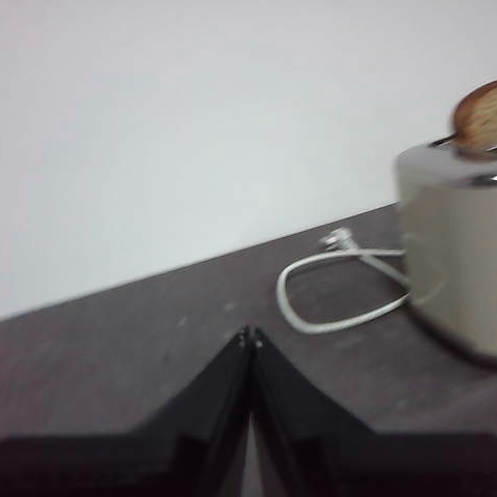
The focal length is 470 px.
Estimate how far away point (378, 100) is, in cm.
81.1
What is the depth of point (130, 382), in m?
0.519
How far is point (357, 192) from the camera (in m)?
0.859
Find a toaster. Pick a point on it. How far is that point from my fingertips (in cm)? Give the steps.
Where the fingertips would meet: pixel (249, 344), depth ≈ 13.3 cm
Toaster: pixel (487, 214), depth ≈ 35.1 cm
Forward = object depth - fingertip depth = 35.1 - 13.3 = 21.8 cm
Right of the fingertips ≈ 17.6 cm
Down from the fingertips ≈ -5.2 cm
Straight-line distance = √(forward² + right² + down²) = √(21.8² + 17.6² + (-5.2)²) = 28.5 cm
